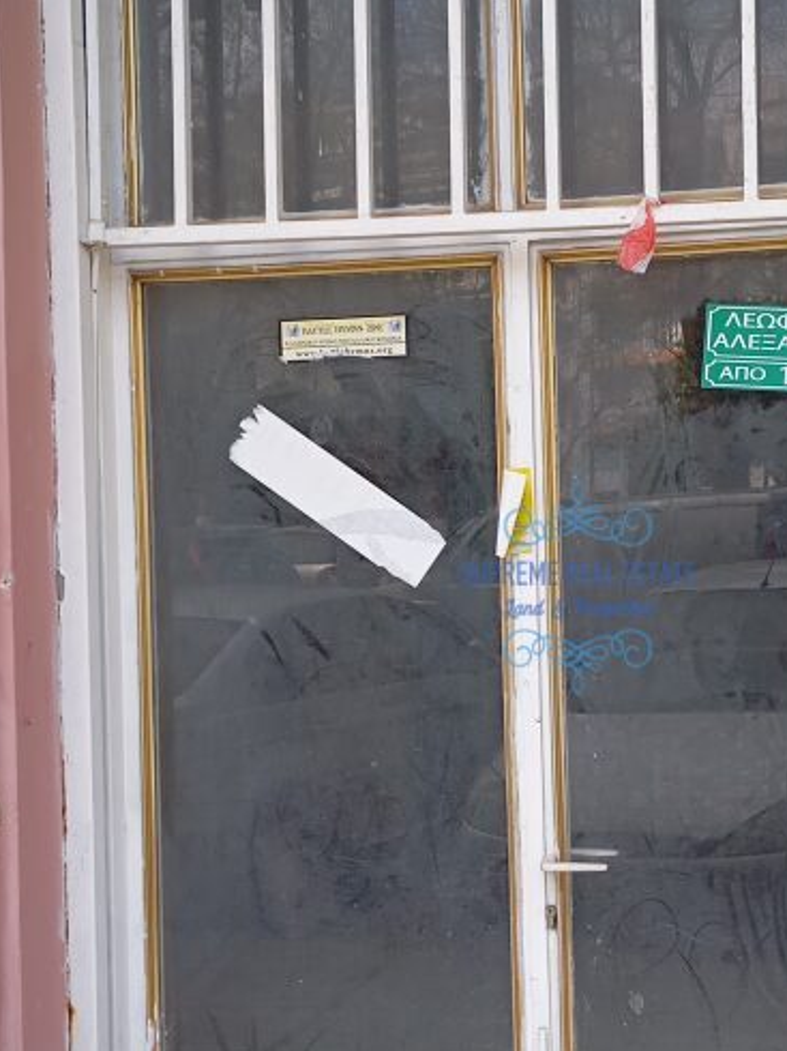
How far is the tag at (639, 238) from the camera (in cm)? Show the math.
Edges: (651, 201), (627, 274)
True size ≈ 13.4 cm
Size in pixels = √((651 - 627)² + (274 - 201)²) = 77 px
Focal length ≈ 1740 px
Depth = focal length × true size / size in pixels = 1740 × 13.4 / 77 = 302.8 cm
